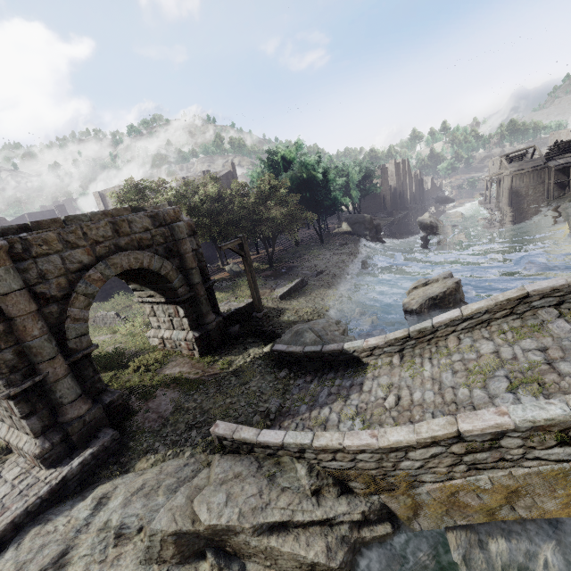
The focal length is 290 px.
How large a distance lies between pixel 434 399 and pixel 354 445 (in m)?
2.17

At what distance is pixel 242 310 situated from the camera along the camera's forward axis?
50.3 ft

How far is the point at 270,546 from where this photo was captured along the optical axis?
515 cm

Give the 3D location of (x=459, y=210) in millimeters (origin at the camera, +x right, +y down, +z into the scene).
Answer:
(40496, -17593, 66625)

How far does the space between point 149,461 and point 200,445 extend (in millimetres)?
1468

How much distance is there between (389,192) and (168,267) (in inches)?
2745

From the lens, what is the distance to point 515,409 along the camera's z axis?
14.0 feet

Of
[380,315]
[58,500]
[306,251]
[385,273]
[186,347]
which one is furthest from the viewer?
[306,251]

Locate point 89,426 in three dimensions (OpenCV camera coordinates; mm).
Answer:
(-5541, 4001, 8078)

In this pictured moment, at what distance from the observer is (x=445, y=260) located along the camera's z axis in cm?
2802

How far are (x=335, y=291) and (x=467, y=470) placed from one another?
15.9 meters

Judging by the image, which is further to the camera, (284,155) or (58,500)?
(284,155)

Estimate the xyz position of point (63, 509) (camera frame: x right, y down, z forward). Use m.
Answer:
(-5.09, 5.15, 6.55)

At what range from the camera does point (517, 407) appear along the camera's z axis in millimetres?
4270

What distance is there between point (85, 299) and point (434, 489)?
9718mm

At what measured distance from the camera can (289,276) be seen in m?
23.7

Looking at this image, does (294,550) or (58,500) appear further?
(58,500)

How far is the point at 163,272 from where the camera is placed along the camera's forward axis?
35.2 ft

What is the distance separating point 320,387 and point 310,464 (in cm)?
273

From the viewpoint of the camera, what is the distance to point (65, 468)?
7133mm

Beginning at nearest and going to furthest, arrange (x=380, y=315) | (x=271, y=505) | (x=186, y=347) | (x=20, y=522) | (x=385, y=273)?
1. (x=271, y=505)
2. (x=20, y=522)
3. (x=186, y=347)
4. (x=380, y=315)
5. (x=385, y=273)

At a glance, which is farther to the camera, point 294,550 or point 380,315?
point 380,315

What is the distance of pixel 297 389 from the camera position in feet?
30.0
